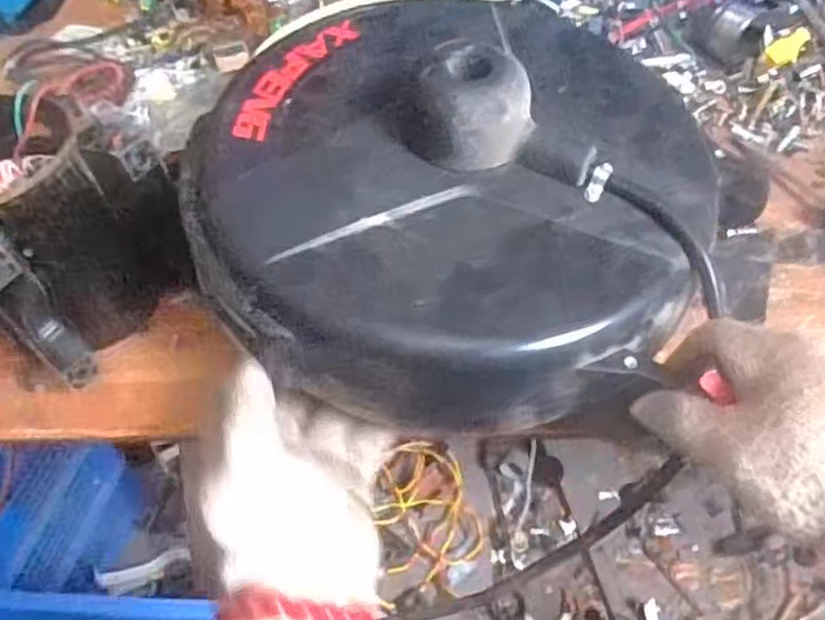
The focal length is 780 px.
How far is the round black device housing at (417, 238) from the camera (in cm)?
45.7
